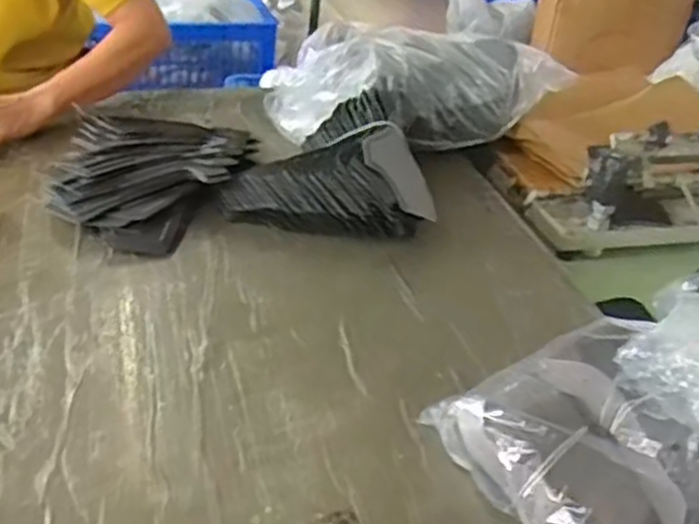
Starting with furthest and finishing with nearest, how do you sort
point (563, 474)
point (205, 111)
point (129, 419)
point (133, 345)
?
point (205, 111) > point (133, 345) > point (129, 419) > point (563, 474)

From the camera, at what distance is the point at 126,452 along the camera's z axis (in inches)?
24.32

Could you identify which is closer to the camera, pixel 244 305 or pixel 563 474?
pixel 563 474

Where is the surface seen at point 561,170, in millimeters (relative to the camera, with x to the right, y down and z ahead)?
(302, -130, 1092)

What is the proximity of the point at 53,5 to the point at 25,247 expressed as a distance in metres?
0.460

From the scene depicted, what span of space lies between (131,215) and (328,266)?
22.6 centimetres

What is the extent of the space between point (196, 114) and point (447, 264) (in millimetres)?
495

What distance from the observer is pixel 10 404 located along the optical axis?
655mm

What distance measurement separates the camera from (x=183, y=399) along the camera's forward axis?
670mm

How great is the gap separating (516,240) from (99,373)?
1.567ft

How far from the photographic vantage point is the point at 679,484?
520 millimetres

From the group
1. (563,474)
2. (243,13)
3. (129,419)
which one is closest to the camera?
(563,474)

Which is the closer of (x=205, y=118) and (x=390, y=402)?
(x=390, y=402)

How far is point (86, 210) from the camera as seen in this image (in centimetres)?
85.7

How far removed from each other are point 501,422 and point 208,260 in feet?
1.319

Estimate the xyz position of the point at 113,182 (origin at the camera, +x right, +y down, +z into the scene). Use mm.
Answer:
(-264, -89, 878)

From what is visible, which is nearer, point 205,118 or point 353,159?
point 353,159

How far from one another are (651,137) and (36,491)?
2.542 feet

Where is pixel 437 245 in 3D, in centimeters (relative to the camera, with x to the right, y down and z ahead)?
(10.2, -1.8, 88.6)

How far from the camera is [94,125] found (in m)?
0.986

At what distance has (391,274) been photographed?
846mm

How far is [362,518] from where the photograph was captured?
57.5 centimetres

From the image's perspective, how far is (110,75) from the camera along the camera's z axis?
1080 mm
